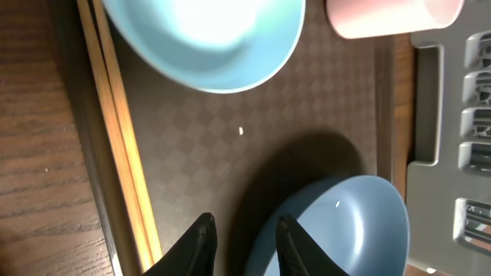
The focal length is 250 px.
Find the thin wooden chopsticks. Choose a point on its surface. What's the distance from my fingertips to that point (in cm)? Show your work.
Where the fingertips would meet: at (244, 226), depth ≈ 9.5 cm
Thin wooden chopsticks: at (116, 138), depth ≈ 15.5 cm
Ahead = object depth - fingertip depth = 15.5 - 9.5 = 6.0 cm
Right of the fingertips ≈ -8.1 cm
Down from the fingertips ≈ -3.4 cm
Straight-line distance = sqrt(ahead^2 + right^2 + down^2) = sqrt(6.0^2 + (-8.1)^2 + (-3.4)^2) = 10.6 cm
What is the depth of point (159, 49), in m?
0.16
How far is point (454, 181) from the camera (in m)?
0.30
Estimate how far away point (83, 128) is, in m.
0.15
